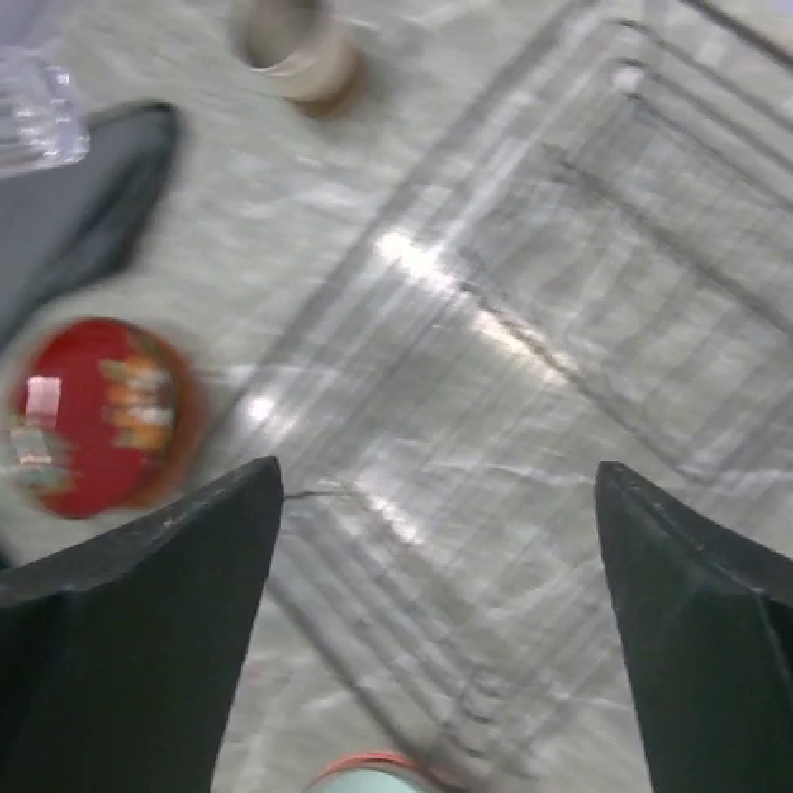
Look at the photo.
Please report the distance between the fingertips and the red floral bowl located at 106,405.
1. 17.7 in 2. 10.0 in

1

